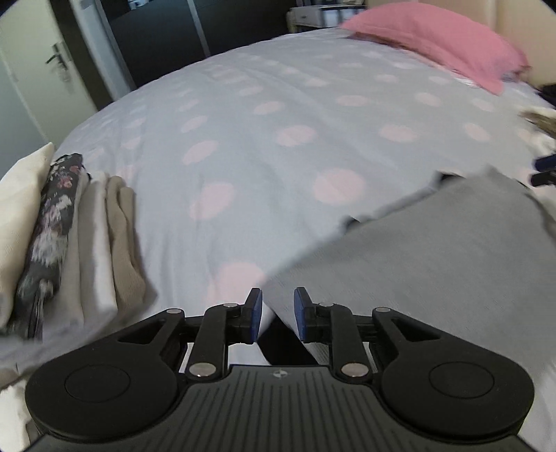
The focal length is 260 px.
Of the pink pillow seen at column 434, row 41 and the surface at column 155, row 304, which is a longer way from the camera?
The pink pillow seen at column 434, row 41.
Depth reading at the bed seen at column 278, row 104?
52.7 cm.
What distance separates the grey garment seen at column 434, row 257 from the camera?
24.2 cm.
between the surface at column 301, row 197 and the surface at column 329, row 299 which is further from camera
The surface at column 301, row 197.
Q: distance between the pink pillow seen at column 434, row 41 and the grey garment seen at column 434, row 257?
85.0 cm.
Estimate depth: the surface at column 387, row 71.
59.5 cm.
